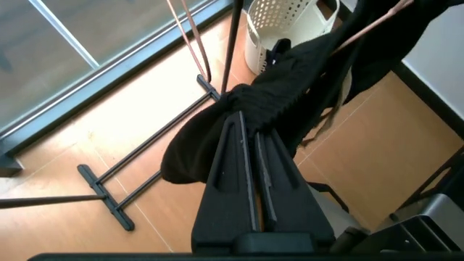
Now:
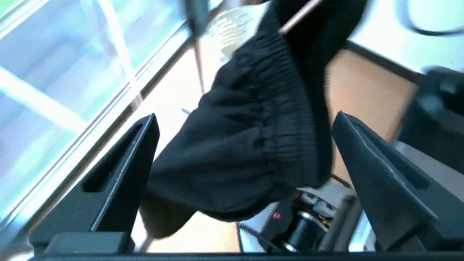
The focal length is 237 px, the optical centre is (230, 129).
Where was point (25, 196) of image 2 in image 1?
[23, 120]
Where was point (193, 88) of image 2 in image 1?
[219, 62]
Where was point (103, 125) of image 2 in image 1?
[117, 71]
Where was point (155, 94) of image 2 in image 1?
[178, 56]
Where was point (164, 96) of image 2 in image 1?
[186, 61]
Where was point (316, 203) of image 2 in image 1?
hidden
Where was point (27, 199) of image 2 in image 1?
[25, 123]
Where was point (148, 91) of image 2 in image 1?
[172, 51]
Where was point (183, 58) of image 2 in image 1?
[218, 27]
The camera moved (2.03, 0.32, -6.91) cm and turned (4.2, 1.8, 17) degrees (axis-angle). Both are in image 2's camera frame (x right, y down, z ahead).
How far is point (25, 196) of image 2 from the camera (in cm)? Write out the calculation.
Same point in image 1: (23, 120)
Lens distortion: small
With the camera's turn undone = (23, 120) rotated by (-4.2, -1.8, -17) degrees = (17, 202)
Parallax in x = 17 - 25 = -8 px, too small to triangulate
Estimated depth ~ 128.3 cm
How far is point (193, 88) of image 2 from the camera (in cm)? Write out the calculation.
Same point in image 1: (219, 62)
Lens distortion: small
With the camera's turn undone = (219, 62) rotated by (-4.2, -1.8, -17) degrees = (196, 87)
Parallax in x = 196 - 193 = 3 px, too small to triangulate
Estimated depth ~ 151.8 cm
